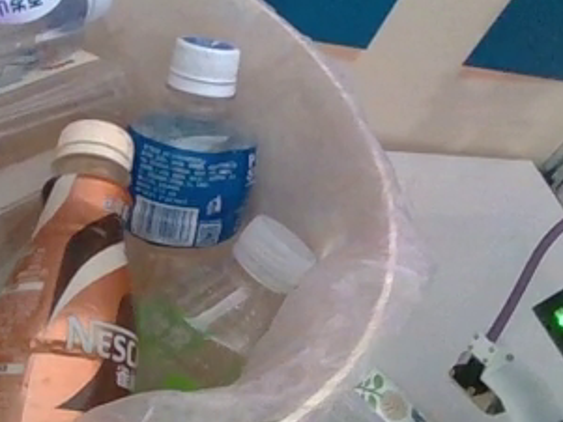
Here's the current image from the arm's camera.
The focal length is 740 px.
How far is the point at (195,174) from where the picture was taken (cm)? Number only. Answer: 32.3
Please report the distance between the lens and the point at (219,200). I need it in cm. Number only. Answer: 33.3
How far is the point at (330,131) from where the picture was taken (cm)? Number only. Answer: 31.7
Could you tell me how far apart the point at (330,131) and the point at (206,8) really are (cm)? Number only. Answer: 8.6
